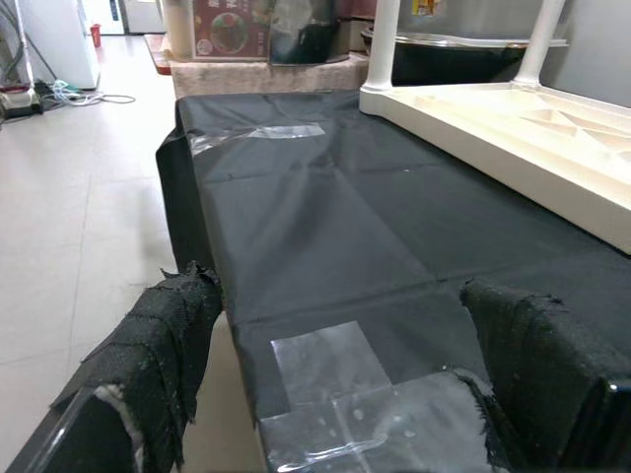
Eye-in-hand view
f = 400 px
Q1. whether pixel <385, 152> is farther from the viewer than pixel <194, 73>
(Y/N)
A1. N

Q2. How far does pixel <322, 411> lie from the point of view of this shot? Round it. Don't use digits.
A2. eight inches

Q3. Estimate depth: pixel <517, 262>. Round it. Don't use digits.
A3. thirteen inches

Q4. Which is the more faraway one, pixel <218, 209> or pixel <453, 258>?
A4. pixel <218, 209>

